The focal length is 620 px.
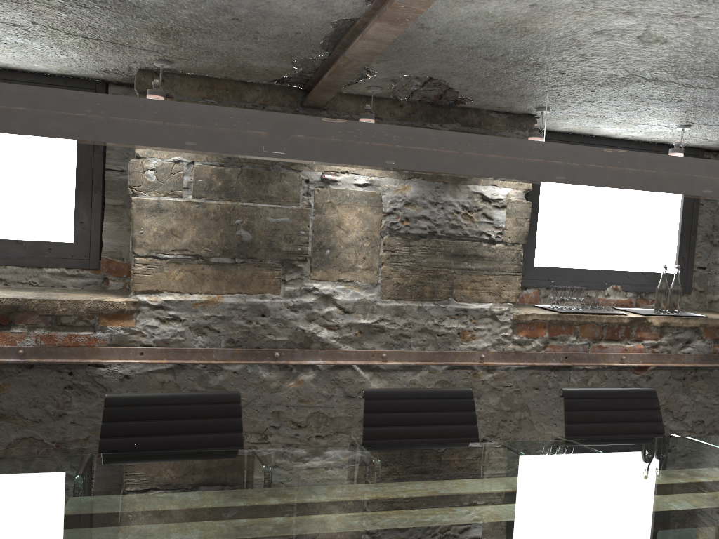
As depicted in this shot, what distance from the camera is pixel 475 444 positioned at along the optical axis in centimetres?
227

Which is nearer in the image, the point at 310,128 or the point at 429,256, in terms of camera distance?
the point at 310,128

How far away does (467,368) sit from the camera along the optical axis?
339cm

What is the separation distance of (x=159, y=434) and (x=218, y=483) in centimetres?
49

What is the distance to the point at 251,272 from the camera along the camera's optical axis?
3077mm

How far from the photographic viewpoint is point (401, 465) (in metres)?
2.02

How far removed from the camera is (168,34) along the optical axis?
2.34 metres

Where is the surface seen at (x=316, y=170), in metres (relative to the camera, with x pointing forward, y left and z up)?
(3.12, 0.22, 0.49)

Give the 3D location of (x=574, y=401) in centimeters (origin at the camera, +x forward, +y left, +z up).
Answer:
(267, -92, -56)

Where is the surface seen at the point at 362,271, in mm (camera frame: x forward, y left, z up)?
(3219, -16, -13)

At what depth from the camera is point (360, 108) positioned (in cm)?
315

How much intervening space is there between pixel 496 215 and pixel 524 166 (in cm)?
167

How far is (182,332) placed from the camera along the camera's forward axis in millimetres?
3003

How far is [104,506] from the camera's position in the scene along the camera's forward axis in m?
1.61

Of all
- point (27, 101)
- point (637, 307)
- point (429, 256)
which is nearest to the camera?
point (27, 101)

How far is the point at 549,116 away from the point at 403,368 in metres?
1.58

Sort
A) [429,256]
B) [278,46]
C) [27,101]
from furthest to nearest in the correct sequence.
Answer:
[429,256] > [278,46] > [27,101]

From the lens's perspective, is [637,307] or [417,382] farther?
[637,307]

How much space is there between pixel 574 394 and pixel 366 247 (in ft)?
4.02

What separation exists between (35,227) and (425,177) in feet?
6.63

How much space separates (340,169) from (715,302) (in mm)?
2784

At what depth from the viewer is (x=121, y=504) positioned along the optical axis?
1626mm

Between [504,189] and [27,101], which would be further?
[504,189]
